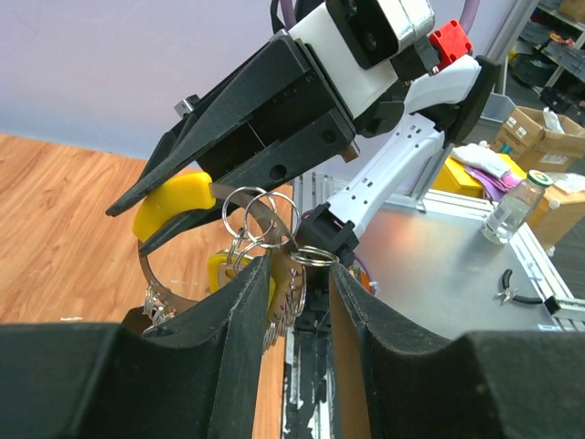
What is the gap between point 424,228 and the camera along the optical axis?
2.585 ft

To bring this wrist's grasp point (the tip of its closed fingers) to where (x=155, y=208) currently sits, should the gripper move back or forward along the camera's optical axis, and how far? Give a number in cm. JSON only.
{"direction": "forward", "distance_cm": 2.8}

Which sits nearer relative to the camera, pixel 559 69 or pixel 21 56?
pixel 21 56

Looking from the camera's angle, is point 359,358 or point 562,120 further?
point 562,120

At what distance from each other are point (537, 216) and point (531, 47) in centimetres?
490.6

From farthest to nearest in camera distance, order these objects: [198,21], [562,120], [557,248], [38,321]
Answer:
[557,248]
[562,120]
[198,21]
[38,321]

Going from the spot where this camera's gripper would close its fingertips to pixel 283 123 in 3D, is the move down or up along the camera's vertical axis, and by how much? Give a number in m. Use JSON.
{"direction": "up", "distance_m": 0.074}

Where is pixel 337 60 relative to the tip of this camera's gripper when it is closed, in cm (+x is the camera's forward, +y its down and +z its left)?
(3.7, -10.3, -2.2)

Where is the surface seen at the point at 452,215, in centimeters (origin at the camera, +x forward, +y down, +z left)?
(84.5, -1.8, -36.5)

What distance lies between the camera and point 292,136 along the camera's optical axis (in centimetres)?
18.5

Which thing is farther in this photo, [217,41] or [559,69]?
[559,69]

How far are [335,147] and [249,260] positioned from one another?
80 mm

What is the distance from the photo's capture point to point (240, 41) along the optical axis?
647 mm

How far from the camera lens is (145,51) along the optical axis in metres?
0.660

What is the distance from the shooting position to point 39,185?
0.636m

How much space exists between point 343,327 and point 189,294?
493 mm

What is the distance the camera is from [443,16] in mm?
599

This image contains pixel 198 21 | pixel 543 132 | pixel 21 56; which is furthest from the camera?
pixel 543 132

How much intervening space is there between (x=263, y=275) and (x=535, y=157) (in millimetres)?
1661

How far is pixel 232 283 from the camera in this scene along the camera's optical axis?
0.111m

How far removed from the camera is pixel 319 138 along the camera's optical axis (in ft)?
0.612

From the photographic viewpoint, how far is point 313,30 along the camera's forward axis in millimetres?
182

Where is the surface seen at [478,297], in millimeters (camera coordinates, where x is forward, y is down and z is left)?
(669, 141, -340)

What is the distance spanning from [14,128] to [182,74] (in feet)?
1.346

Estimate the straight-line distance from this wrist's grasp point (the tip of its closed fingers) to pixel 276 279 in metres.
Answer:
0.010

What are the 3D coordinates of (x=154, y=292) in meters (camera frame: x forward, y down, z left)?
(0.219, 0.043, 0.088)

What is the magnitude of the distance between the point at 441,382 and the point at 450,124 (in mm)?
524
